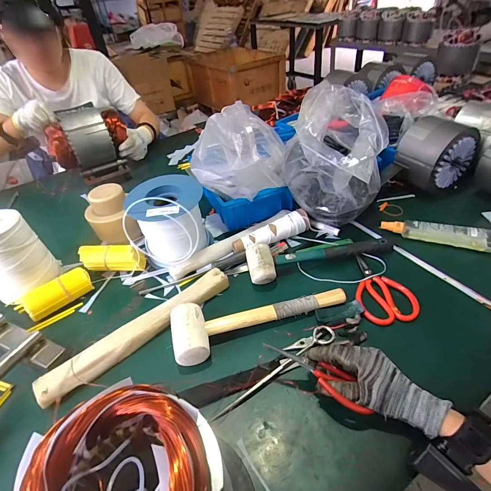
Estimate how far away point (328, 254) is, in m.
0.59
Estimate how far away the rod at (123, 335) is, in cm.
52.8
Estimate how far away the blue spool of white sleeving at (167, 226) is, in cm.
63.8
